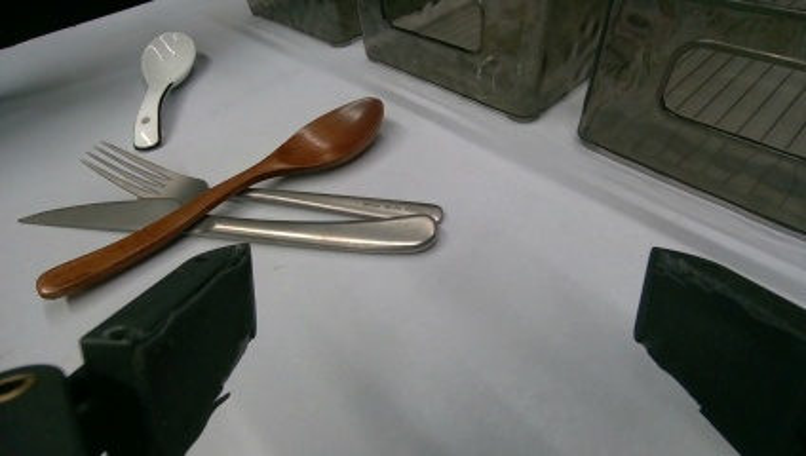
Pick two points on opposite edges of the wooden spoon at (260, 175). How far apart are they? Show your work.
Real size: about 17.6 cm
Endpoints: (37, 287), (382, 115)
Size in pixels = sqrt((382 - 37)^2 + (287 - 115)^2) = 385 px
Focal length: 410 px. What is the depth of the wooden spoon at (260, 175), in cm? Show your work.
Depth = focal length * real size / size in pixels = 410 * 17.6 / 385 = 18.7 cm
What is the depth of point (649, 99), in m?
0.17
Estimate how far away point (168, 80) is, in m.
0.30
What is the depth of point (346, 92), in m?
0.28
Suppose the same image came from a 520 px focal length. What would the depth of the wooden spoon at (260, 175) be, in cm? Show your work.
Depth = focal length * real size / size in pixels = 520 * 17.6 / 385 = 23.8 cm
